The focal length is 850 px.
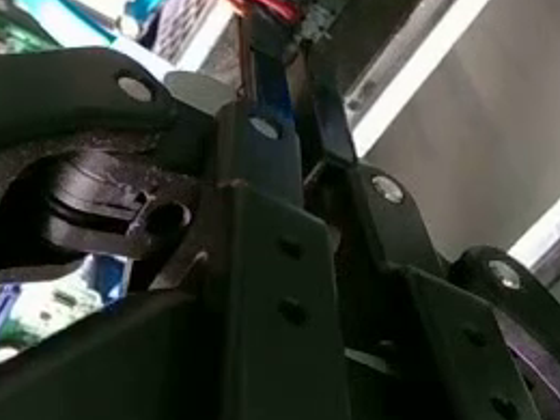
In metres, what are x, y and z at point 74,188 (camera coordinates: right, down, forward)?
(-0.026, -0.003, 0.107)

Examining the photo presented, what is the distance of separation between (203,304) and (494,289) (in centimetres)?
4.8

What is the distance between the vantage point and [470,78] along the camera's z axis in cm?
28.0

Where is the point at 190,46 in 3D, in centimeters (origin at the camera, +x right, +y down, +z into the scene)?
(-1.9, -3.4, 17.6)

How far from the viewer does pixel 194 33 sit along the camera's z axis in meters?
0.180

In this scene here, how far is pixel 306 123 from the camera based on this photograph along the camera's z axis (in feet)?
0.463

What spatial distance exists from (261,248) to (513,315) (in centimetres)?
4.2

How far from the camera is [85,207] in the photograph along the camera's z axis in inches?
4.28

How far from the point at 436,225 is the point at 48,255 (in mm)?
172

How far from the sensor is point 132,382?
7.8 cm

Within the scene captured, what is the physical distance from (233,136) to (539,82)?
0.148 m

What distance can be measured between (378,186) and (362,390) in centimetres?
4.4

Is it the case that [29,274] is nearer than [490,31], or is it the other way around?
[29,274]

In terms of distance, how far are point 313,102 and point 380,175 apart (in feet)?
0.061

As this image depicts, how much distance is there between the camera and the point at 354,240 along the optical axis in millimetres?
119

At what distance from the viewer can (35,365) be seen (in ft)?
0.243

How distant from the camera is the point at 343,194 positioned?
0.416ft

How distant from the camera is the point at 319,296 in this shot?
90 millimetres

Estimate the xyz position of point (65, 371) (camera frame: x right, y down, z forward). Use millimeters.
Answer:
(-19, 14, 75)
